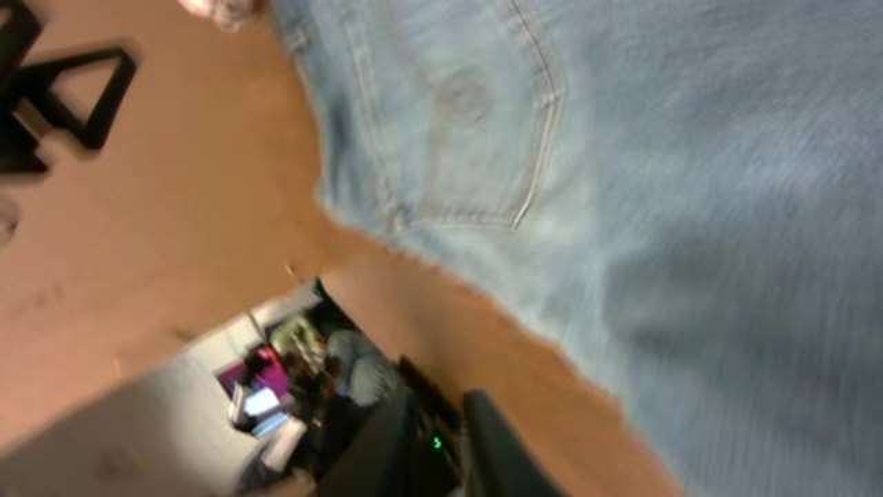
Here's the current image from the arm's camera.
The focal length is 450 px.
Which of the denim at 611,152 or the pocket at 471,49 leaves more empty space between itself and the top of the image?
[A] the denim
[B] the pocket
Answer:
[A] the denim
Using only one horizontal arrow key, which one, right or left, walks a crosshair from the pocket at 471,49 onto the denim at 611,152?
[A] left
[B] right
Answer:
[B] right
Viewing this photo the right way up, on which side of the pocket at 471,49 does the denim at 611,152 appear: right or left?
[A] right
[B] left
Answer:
[A] right
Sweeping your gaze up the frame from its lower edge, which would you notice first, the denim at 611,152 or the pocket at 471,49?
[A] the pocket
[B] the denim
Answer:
[B] the denim
